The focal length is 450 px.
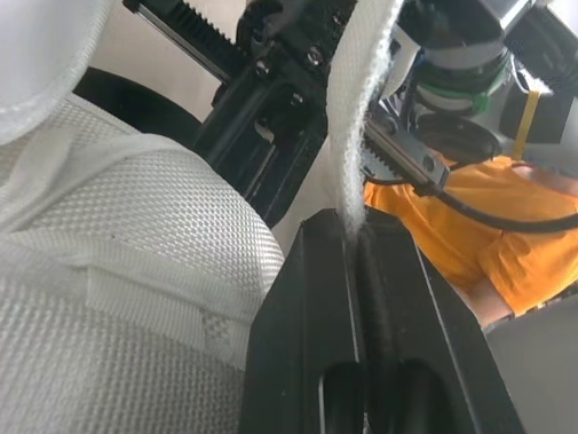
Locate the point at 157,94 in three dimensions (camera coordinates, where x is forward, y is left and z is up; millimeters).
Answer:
(176, 51, 48)

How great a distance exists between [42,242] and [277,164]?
83mm

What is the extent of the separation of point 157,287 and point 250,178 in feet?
0.219

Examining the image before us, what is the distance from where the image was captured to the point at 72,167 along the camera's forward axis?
0.272ft

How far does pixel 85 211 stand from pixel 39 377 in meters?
0.029

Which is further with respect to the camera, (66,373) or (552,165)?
(552,165)

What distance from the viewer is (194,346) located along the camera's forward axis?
79mm

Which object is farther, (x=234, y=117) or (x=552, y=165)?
(x=552, y=165)

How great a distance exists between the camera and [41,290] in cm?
6.8

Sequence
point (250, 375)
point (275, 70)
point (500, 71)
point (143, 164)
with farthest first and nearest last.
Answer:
1. point (500, 71)
2. point (275, 70)
3. point (143, 164)
4. point (250, 375)

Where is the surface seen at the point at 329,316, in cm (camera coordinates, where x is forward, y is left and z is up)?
(6.1, -0.5, -1.3)

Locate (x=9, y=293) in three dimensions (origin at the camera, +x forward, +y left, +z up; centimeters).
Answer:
(6.6, 4.0, -1.1)

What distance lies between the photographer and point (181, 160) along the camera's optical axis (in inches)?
4.02

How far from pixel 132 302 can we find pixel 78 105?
0.045 m

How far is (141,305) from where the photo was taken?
7.6 centimetres

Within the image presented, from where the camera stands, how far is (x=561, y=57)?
10.7 centimetres

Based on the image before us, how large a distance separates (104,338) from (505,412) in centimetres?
5.7

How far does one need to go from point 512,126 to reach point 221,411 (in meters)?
0.266

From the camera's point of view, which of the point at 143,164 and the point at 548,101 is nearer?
the point at 143,164

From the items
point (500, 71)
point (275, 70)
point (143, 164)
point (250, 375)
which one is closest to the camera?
point (250, 375)

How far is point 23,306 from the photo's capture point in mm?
66

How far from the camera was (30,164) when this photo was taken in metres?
0.078

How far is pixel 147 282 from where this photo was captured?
7.9 centimetres
